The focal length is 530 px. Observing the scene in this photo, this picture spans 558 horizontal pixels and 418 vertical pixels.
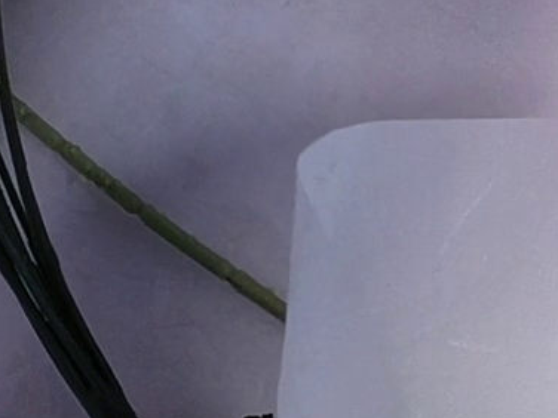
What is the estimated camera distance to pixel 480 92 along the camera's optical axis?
6.13 inches

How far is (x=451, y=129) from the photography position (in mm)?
135

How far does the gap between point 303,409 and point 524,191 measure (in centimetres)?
7.8

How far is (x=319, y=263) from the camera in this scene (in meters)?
0.122

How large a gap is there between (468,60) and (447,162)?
0.051 meters

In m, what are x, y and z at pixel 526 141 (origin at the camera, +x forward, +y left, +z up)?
(0.134, -0.069, 0.018)

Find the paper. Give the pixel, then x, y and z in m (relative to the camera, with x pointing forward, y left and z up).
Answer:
(502,325), at (0.117, -0.054, -0.028)

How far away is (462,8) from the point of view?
0.539 ft

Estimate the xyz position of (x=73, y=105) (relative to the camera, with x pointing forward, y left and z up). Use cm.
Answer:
(13.6, 5.7, 2.8)

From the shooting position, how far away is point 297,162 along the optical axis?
141 millimetres

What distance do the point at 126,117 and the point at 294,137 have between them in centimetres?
4.6

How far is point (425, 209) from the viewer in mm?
124

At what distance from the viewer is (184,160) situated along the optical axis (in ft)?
0.448

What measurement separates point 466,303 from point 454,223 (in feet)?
0.065

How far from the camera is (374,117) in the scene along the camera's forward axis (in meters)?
0.147

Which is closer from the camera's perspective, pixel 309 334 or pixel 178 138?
pixel 309 334

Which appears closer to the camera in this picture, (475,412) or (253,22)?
(475,412)

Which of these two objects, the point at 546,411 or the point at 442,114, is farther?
the point at 442,114
